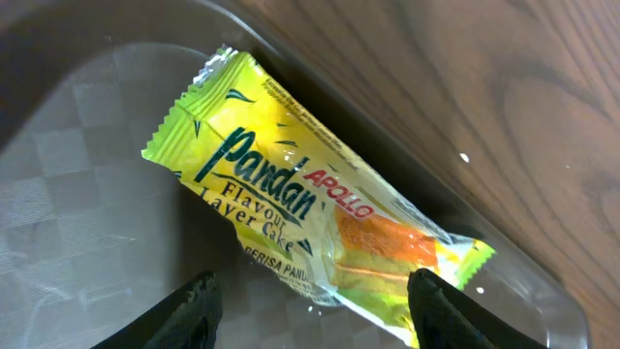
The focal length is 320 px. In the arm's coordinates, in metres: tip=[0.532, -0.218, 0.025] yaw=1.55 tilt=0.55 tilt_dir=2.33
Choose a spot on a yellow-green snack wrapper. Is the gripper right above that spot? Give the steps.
Yellow-green snack wrapper: at (330, 227)
Spot straight below the gripper: (288, 266)
Gap right in the image ≈ 0.018 m
Gap up in the image ≈ 0.012 m
Image right, in the arm's axes = (cos(yaw), sin(yaw)) = (cos(1.55), sin(1.55)) = (0.021, 1.000)
Image up, in the arm's axes = (-sin(yaw), cos(yaw)) = (-1.000, 0.021)
Move = gap right × image right + gap up × image up = 0.018 × (0.021, 1.000) + 0.012 × (-1.000, 0.021) = (-0.012, 0.018) m
Target = tip + move = (0.532, -0.218) + (-0.012, 0.018) = (0.520, -0.200) m
Length of the move = √((-0.012)² + 0.018²) = 0.022 m
Lined up (within 0.02 m)? 0.022 ≥ 0.02, so no
